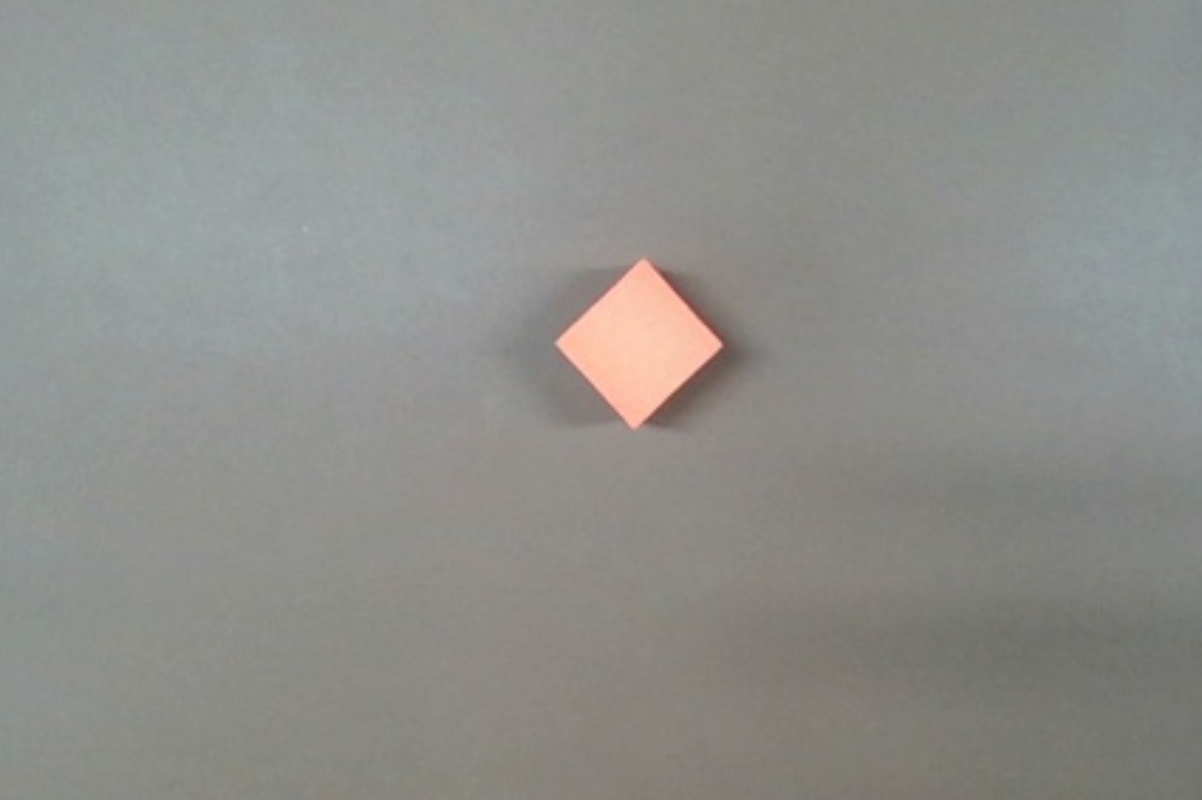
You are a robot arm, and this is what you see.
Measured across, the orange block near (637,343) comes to 61mm.
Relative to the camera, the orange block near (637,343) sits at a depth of 553mm.
